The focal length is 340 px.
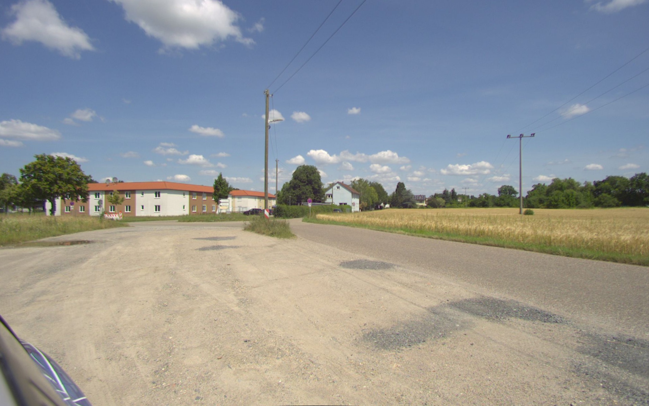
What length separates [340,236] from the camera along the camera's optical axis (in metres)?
15.7

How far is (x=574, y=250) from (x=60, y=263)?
14.8 meters

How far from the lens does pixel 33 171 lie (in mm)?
48013

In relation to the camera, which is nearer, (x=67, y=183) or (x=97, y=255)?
(x=97, y=255)

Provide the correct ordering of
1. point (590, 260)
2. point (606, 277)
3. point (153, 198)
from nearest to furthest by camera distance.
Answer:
point (606, 277) < point (590, 260) < point (153, 198)

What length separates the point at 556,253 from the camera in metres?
9.34

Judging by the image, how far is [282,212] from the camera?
5282cm

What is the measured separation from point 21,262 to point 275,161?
44603mm

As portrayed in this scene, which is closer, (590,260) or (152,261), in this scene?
(590,260)

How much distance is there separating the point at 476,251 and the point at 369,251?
3142 millimetres

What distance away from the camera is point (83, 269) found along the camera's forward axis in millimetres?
8774

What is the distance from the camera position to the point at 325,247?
39.7ft

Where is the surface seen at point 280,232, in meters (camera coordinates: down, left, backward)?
(1.49, 1.92, -16.68)

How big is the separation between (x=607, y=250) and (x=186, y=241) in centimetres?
1554

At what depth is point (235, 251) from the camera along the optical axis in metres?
11.7

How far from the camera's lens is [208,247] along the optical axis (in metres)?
13.0

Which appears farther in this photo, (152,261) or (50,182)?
(50,182)

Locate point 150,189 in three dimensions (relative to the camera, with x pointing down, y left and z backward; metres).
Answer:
(-2.50, 35.03, -69.74)

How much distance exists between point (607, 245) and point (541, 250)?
6.21ft

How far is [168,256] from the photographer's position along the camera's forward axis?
34.7 ft

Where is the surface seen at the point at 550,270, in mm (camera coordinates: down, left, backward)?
(1376, -4737, -6917)

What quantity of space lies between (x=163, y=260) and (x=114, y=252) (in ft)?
11.9

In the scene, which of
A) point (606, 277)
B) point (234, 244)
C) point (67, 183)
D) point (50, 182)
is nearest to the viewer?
point (606, 277)
